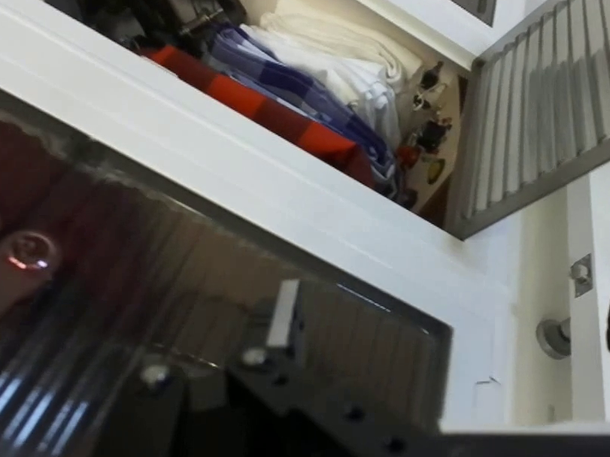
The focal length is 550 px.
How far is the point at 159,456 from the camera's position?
90mm

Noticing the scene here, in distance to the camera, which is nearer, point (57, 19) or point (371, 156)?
point (57, 19)

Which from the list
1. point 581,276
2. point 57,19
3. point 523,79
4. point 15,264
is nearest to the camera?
point 15,264

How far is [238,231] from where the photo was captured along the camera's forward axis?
261 mm

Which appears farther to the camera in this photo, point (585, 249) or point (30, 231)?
point (585, 249)

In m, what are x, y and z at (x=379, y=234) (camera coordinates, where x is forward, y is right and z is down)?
(0.292, 0.040, 0.003)

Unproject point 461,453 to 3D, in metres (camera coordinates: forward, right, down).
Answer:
(0.079, 0.023, 0.033)

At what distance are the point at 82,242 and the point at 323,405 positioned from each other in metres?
0.167

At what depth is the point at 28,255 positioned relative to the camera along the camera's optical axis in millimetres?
220

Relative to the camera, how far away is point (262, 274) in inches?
10.08

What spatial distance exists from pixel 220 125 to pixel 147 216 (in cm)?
6.4

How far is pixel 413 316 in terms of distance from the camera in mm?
276

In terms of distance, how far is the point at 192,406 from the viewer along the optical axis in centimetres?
10.9

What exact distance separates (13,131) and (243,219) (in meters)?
0.101

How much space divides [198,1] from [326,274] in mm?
336

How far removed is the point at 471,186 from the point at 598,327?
317 mm

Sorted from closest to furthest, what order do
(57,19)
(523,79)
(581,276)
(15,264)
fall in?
1. (15,264)
2. (57,19)
3. (523,79)
4. (581,276)

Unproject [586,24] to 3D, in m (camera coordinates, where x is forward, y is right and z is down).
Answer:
(0.348, 0.183, -0.133)

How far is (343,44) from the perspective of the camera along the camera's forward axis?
48.0cm

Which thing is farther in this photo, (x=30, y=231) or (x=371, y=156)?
(x=371, y=156)

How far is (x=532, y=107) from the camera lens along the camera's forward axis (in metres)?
0.342

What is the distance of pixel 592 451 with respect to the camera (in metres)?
0.088

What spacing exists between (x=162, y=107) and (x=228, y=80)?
16.0 cm
